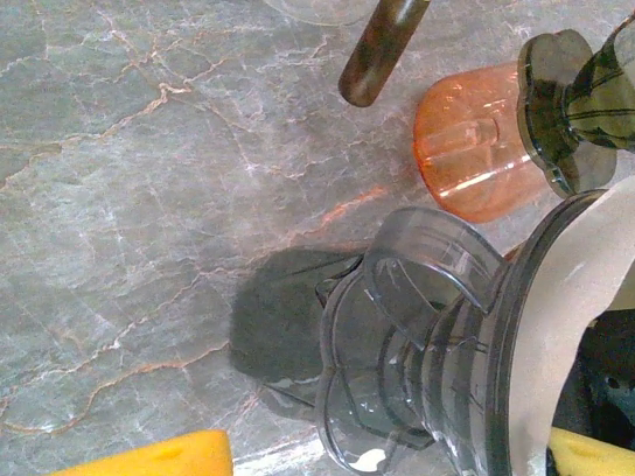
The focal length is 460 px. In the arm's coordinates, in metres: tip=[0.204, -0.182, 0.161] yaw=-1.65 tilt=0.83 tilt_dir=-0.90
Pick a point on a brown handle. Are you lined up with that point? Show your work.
Brown handle: pixel (395, 18)
Going straight down, the gripper lands at: (174, 379)
Error right in the image ≈ 0.073 m
Error up in the image ≈ 0.163 m
Image right, in the arm's axes = (cos(yaw), sin(yaw)) = (cos(-1.65), sin(-1.65)) = (-0.079, -0.997)
Image up, in the arm's axes = (-sin(yaw), cos(yaw)) = (0.997, -0.079)
Move = error right · image right + error up · image up = 0.073 · (-0.079, -0.997) + 0.163 · (0.997, -0.079) = (0.157, -0.086) m
New position = tip + move = (0.204, -0.182) + (0.157, -0.086) = (0.361, -0.268) m
Distance to move = √(0.157² + (-0.086)²) = 0.179 m
Lined up (within 0.02 m)? 0.179 ≥ 0.02, so no
